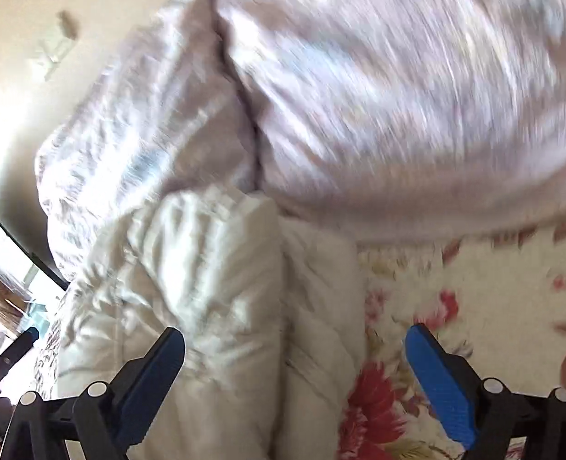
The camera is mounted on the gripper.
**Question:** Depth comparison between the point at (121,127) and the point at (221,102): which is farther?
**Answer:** the point at (121,127)

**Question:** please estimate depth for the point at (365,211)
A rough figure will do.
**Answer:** 0.29 m

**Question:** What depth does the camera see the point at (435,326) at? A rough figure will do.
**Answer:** 0.18 m

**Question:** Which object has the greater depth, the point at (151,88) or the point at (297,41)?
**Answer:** the point at (151,88)

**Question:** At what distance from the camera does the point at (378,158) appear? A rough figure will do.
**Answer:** 0.27 m

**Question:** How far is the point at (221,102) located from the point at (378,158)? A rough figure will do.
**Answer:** 0.19 m

